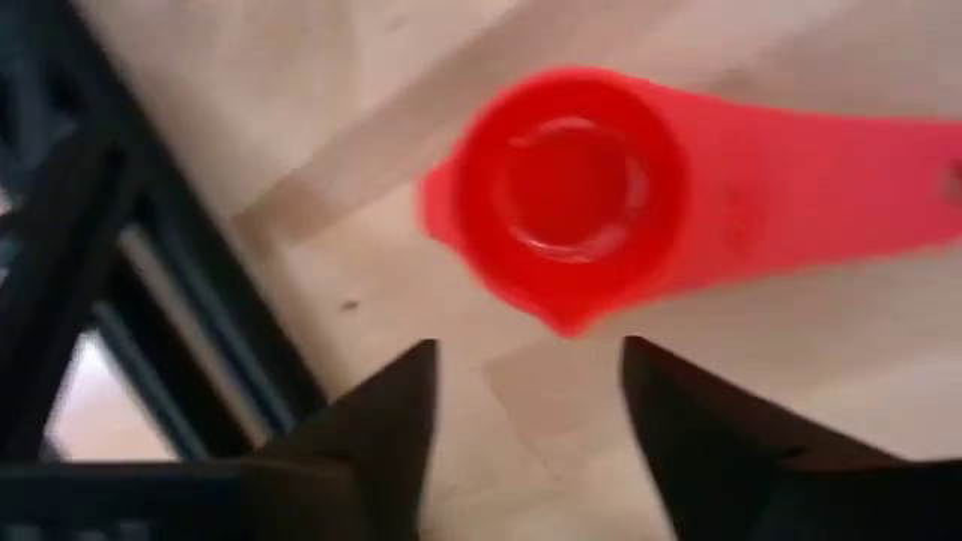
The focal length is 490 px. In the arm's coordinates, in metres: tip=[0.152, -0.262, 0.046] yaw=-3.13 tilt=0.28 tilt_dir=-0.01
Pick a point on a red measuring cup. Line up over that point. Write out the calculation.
Red measuring cup: pixel (623, 193)
Where the gripper would land: (558, 291)
Error right in the picture ≈ 0.016 m
Error up in the picture ≈ 0.030 m
Picture right, in the arm's axes = (cos(yaw), sin(yaw)) = (cos(-3.13), sin(-3.13)) = (-1.000, -0.012)
Picture up, in the arm's axes = (-sin(yaw), cos(yaw)) = (0.012, -1.000)
Move = error right × picture right + error up × picture up = 0.016 × (-1.000, -0.012) + 0.030 × (0.012, -1.000) = (-0.016, -0.030) m
New position = tip + move = (0.152, -0.262) + (-0.016, -0.030) = (0.136, -0.292) m
Length of the move = √((-0.016)² + (-0.030)²) = 0.034 m
Lined up to begin with (within 0.02 m)? 0.034 ≥ 0.02, so no
